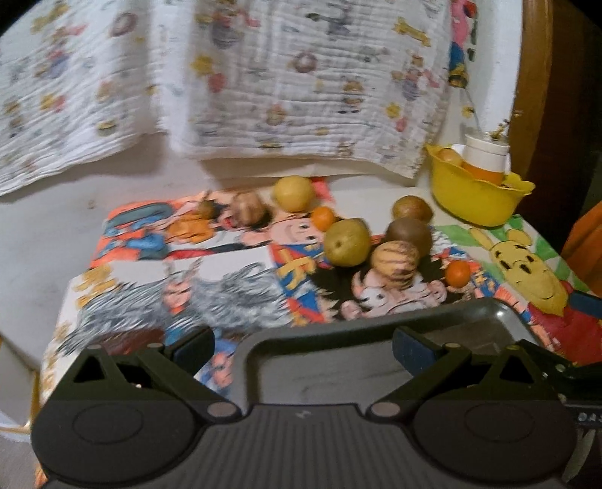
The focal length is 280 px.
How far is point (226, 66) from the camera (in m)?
0.276
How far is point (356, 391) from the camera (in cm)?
20.0
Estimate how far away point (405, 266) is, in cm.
27.1
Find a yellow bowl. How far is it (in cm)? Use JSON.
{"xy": [485, 204], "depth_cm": 37.8}
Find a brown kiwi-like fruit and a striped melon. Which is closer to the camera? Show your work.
Brown kiwi-like fruit: pixel (410, 230), depth ~ 31.1 cm
Striped melon: pixel (394, 260), depth ~ 27.6 cm
Compare the depths: 27.6 < 31.1
Answer: striped melon
